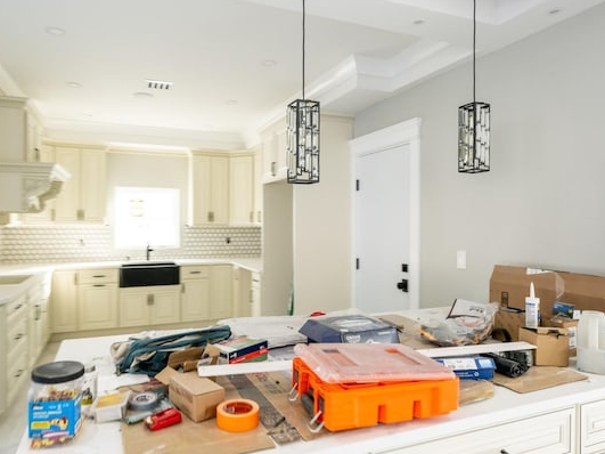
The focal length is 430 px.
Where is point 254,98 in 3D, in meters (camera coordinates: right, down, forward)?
(-0.50, -1.33, 4.45)

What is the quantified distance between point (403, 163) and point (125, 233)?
13.5 ft

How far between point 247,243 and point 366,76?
365 centimetres

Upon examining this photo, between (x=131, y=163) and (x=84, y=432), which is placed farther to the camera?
(x=131, y=163)

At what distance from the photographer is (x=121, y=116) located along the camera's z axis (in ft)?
16.9

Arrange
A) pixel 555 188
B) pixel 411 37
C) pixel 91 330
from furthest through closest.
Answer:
pixel 91 330, pixel 411 37, pixel 555 188

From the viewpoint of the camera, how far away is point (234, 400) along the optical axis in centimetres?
116

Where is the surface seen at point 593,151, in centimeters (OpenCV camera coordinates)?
(150, -39, 229)

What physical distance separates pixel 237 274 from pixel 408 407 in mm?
4683

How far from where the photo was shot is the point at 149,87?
403 cm

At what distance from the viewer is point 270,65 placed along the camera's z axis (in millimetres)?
3546

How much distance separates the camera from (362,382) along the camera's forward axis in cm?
109

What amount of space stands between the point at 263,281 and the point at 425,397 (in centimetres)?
390

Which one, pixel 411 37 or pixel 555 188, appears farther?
pixel 411 37

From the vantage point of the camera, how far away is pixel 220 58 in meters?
3.39

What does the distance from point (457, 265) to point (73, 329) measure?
14.4 feet

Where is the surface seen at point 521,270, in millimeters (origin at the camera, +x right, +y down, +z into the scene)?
(1160, 232, 2351)

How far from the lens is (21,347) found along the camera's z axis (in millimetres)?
3419

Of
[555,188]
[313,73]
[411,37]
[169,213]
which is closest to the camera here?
[555,188]

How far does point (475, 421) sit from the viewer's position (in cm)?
121

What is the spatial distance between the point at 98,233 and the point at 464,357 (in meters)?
5.37

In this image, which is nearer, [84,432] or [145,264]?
[84,432]

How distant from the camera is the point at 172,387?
122 centimetres
